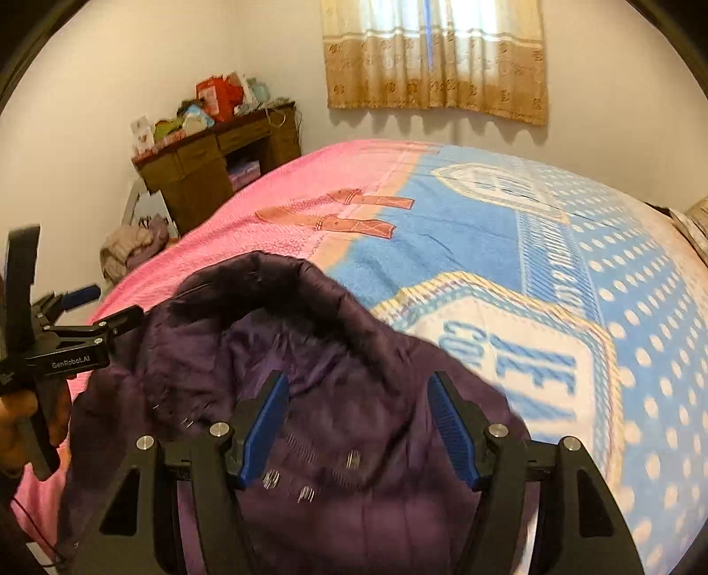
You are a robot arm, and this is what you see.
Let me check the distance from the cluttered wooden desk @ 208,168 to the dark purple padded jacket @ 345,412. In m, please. approx. 1.563 meters
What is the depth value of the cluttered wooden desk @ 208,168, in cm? approx. 122.9 centimeters
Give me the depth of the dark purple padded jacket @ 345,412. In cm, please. approx. 19.2 centimeters
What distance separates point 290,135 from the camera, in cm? approx. 172.1 centimeters
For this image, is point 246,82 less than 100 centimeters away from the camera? no
